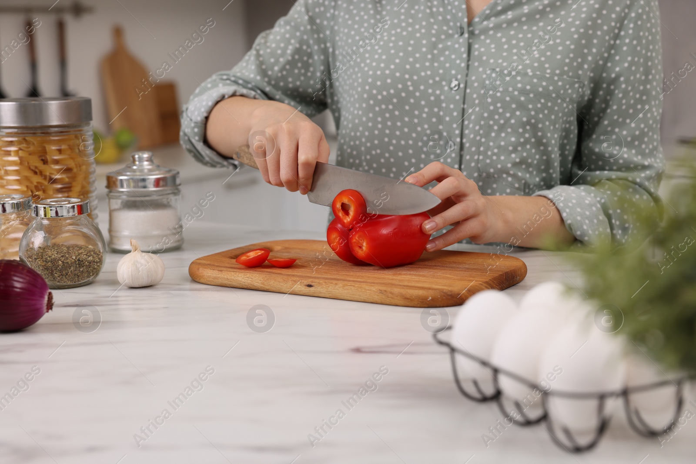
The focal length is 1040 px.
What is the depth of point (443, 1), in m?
1.308
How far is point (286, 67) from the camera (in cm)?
138.4
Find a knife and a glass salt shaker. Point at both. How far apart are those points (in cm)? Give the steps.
Knife: pixel (360, 182), depth ≈ 112.4 cm
Glass salt shaker: pixel (144, 206), depth ≈ 119.9 cm
Difference in the image plane ≈ 25.0 cm
Depth difference = 119.9 - 112.4 = 7.5 cm
Distance = √(difference in the image plane² + depth difference²) = √(25.0² + 7.5²) = 26.1 cm
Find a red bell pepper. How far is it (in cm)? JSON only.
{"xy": [374, 234], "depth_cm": 108.7}
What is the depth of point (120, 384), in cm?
84.0
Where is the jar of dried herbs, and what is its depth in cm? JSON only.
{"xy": [63, 243], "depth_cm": 105.0}
